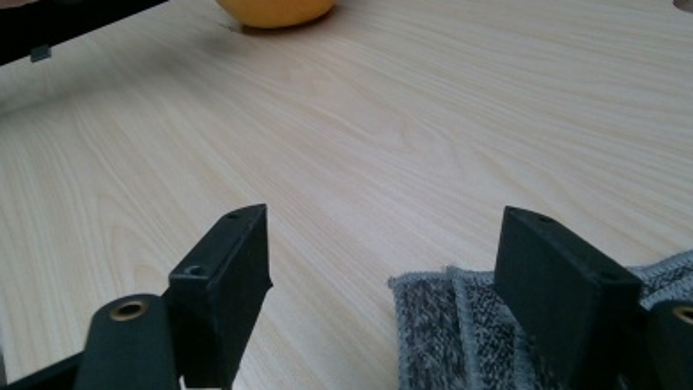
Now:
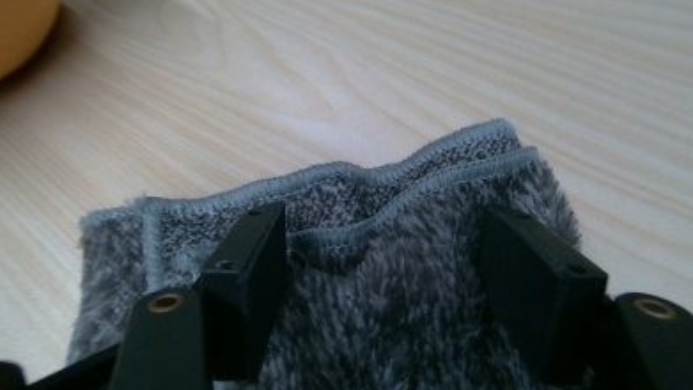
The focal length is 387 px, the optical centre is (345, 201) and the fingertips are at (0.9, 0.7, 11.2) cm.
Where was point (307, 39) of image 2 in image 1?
[528, 164]
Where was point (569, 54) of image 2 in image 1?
out of view
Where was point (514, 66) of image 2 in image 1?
out of view
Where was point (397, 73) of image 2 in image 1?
[615, 197]
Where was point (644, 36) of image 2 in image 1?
out of view
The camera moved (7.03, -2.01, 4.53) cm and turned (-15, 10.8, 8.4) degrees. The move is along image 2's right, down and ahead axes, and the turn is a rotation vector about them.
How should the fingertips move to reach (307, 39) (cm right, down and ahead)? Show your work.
Same point in image 1: (528, 164)
Lens distortion: small
Without the rotation = (528, 164) rotated by (15, -10.8, -8.4) degrees = (440, 41)
Parallax in x = 440 − 307 = 133 px
Pixels from centre = 440 − 345 = 95 px
Depth = (focal length × move right − pixels from centre × move ahead) / parallax = (387 × 7.03 − 95 × 4.53) / 133 = (2720.61 − 430.35) / 133 = 2290.26 / 133 = 17.2 cm
Right of the camera = (x − centre x) × depth / focal length = (307 − 345) × 17.2 / 387 = -1.7 cm
Down from the camera = (y − centre y) × depth / focal length = (39 − 201) × 17.2 / 387 = -7.2 cm
Offset = (right, down, depth) − fingertips = (-1.7, -7.2, 17.2) − (0.9, 0.7, 11.2) = (-2.6, -7.9, 6.0) cm
Would the fingertips close on that exact spot? no
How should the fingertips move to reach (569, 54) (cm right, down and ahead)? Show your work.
Same point in image 1: out of view, so can't triangulate
Depth ≈ 15.2 cm
Right of the camera ≈ 8.9 cm
Down from the camera ≈ -5.9 cm
Offset = (right, down, depth) − fingertips = (8.9, -5.9, 15.2) − (0.9, 0.7, 11.2) = (8.0, -6.6, 4.0) cm
Would the fingertips close on that exact spot? no
